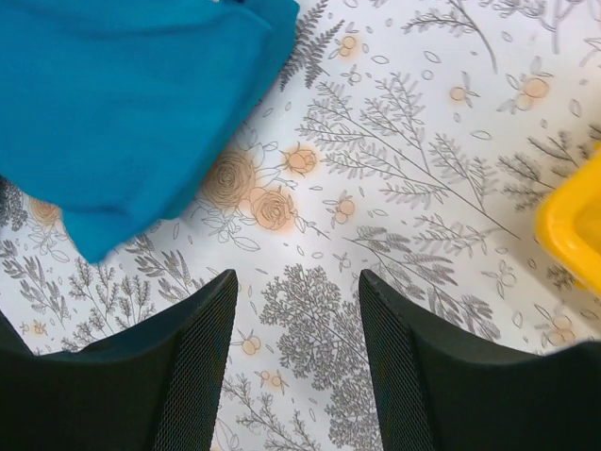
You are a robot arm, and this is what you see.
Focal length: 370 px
lens-to-point (67, 157) distance:
21.3 cm.
closer to camera (point (205, 313) vs point (354, 332)):
Point (205, 313).
point (136, 398) compared to point (200, 15), nearer:
Point (136, 398).
larger camera distance point (526, 239) or point (243, 425):
Point (243, 425).
dist point (526, 239) to point (67, 157):
27.2 cm.
